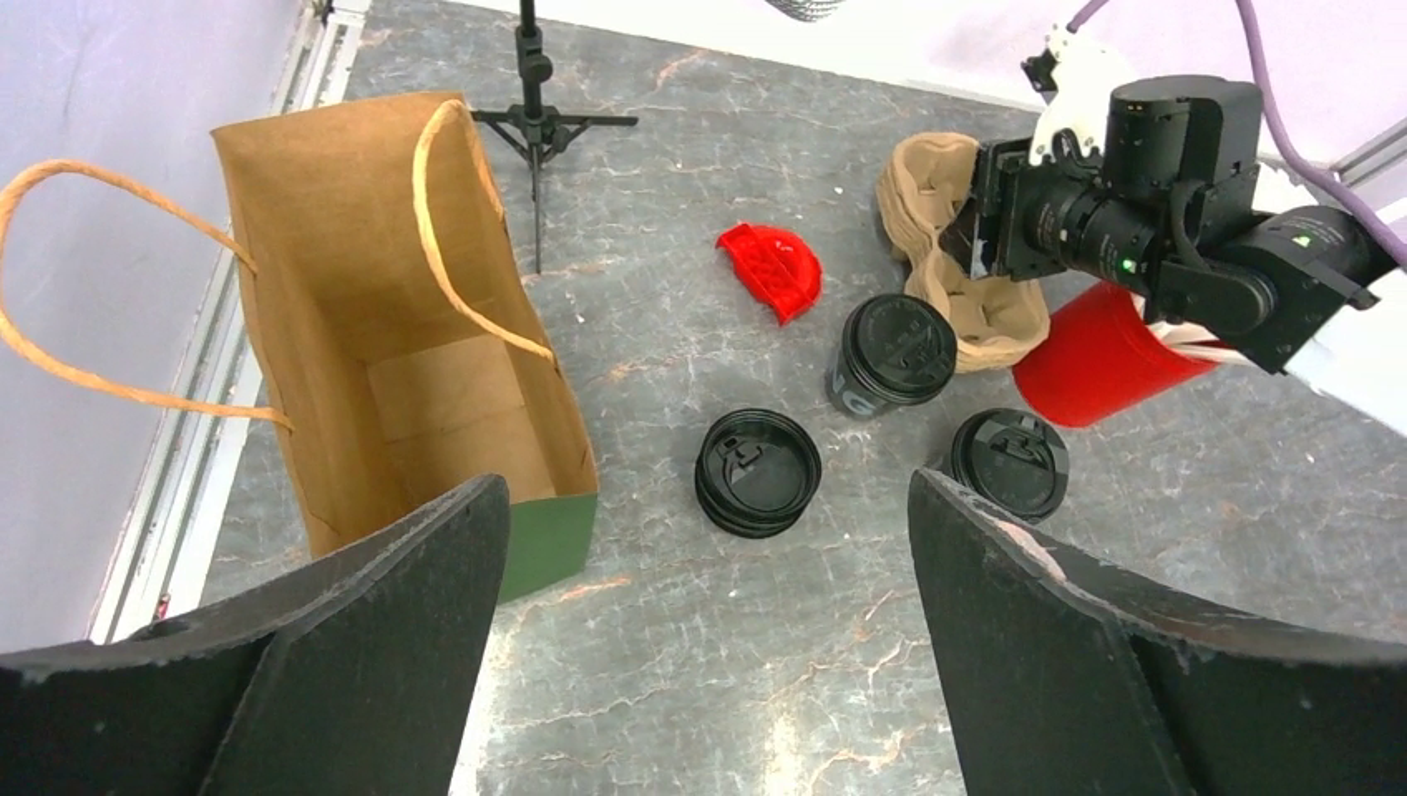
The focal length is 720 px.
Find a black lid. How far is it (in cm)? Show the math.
Position in the image: (759, 456)
Opposite edges: (728, 529), (784, 416)
Span in the image = √((784 − 728)² + (529 − 416)²) = 126 px
Real span ≈ 9.8 cm
Distance = focal length × real span / span in the image = 720 × 9.8 / 126 = 56.0 cm
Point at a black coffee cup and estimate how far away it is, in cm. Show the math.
Position in the image: (896, 352)
Opposite edges: (840, 341), (947, 381)
Span in the image = √((947 − 840)² + (381 − 341)²) = 114 px
Real span ≈ 8.4 cm
Distance = focal length × real span / span in the image = 720 × 8.4 / 114 = 53.1 cm
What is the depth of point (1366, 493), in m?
0.703
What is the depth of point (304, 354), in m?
0.345
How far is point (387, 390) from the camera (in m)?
0.553
